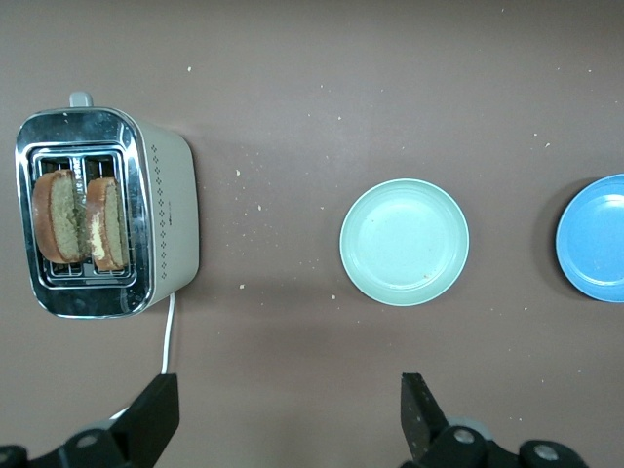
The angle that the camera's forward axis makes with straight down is 6°.
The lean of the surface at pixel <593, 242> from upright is 89°.
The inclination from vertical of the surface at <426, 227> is 87°.
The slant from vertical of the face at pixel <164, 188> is 0°.
